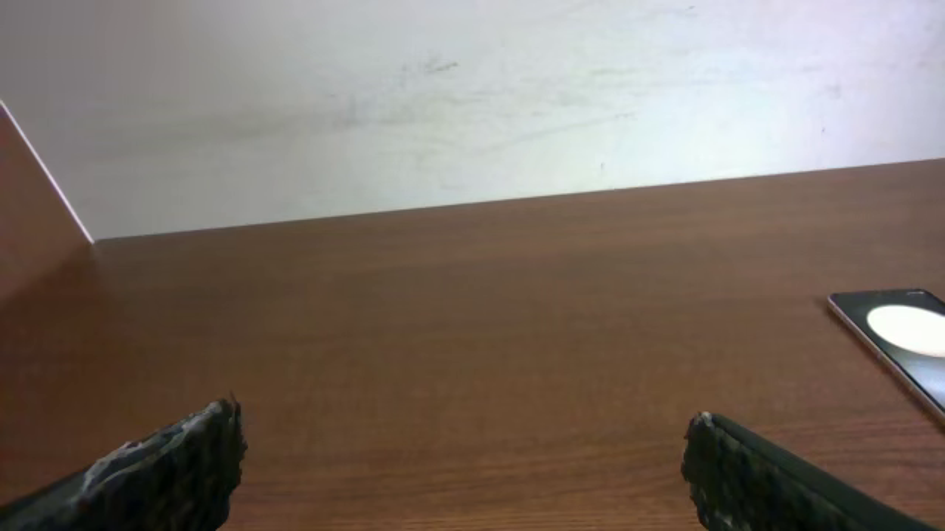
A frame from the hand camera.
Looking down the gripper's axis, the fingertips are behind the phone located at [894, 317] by 23 cm.
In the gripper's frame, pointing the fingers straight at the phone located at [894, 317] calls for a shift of 31 cm right and 11 cm down.
